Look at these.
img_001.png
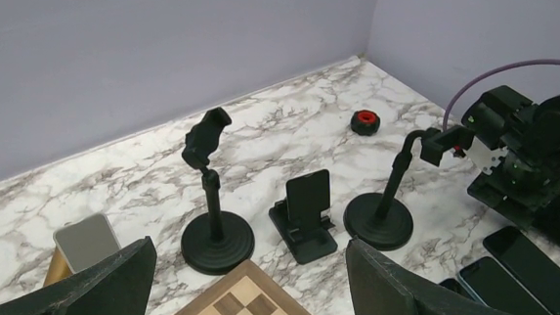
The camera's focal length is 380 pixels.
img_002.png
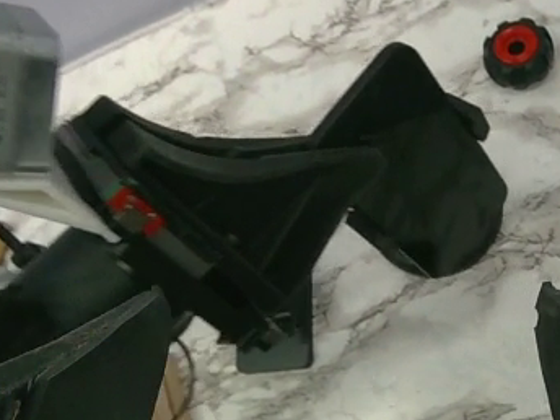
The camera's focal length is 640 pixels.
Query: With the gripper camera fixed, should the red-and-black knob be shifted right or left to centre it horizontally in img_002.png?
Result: left
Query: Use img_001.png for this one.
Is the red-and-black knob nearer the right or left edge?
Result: right
